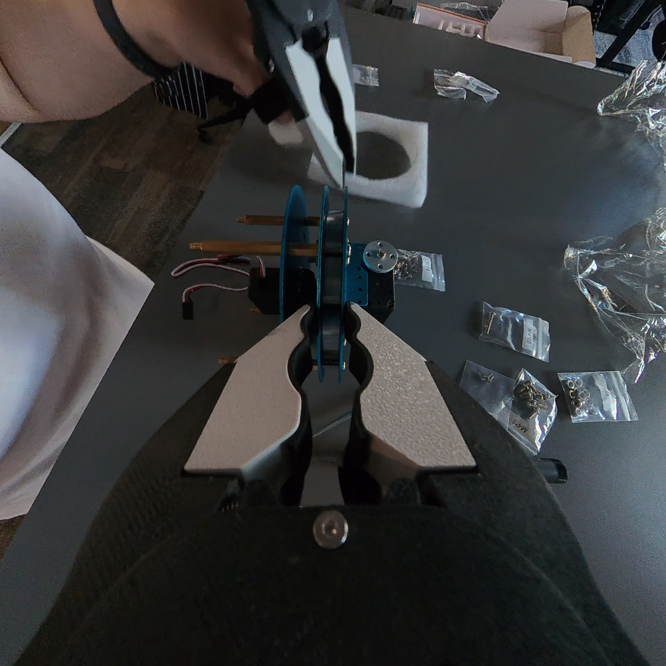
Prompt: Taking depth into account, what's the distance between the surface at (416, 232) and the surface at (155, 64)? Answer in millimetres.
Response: 288 mm

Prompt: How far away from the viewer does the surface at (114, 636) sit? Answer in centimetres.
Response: 4.0 cm

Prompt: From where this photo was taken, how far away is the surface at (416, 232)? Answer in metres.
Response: 0.282 m

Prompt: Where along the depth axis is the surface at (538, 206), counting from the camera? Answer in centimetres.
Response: 30.5 cm

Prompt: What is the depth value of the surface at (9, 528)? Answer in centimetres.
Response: 110.2 cm

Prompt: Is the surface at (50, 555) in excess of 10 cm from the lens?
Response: yep

